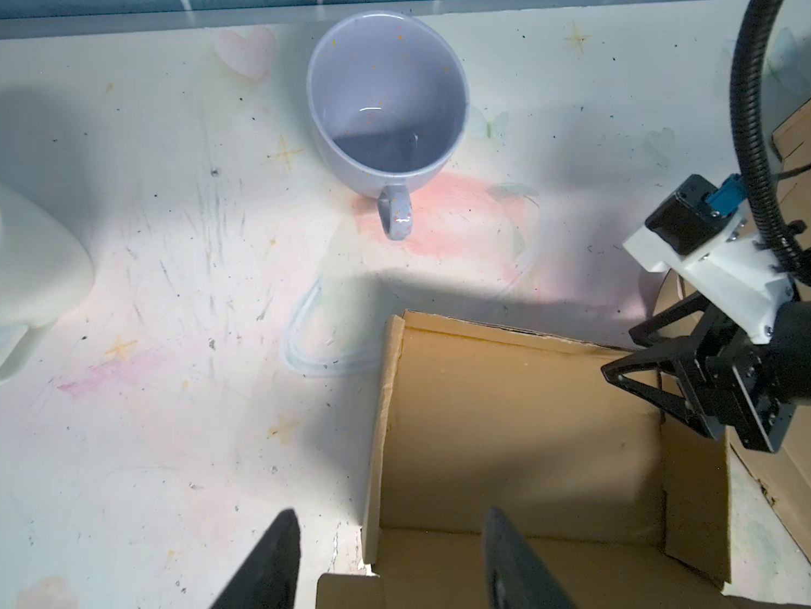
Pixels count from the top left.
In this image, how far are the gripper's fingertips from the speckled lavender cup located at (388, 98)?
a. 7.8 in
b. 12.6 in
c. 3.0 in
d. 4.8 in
b
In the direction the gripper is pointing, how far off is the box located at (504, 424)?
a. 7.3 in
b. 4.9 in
a
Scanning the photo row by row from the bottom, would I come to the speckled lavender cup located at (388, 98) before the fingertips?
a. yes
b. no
b
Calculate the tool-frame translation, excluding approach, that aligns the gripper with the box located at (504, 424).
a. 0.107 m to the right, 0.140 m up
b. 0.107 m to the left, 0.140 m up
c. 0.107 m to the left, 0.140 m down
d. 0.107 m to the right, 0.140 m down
d
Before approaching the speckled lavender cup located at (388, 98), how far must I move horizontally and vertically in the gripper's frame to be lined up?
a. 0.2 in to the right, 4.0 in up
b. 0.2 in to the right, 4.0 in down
a
